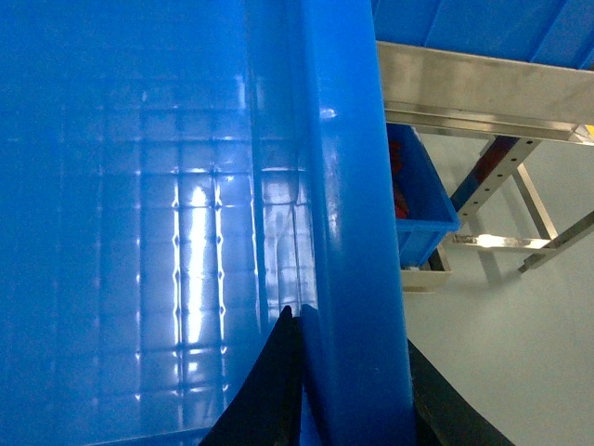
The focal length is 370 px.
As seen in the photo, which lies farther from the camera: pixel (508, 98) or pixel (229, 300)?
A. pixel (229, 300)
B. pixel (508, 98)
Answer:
B
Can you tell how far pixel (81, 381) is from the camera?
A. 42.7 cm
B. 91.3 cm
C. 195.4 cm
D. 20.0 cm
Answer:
D
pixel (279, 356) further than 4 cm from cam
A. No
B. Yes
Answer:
B
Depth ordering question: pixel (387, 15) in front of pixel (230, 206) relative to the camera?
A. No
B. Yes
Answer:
A
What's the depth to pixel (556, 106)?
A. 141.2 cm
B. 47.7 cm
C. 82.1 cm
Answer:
B
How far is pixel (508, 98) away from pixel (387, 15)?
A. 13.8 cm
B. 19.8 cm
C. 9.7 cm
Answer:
B
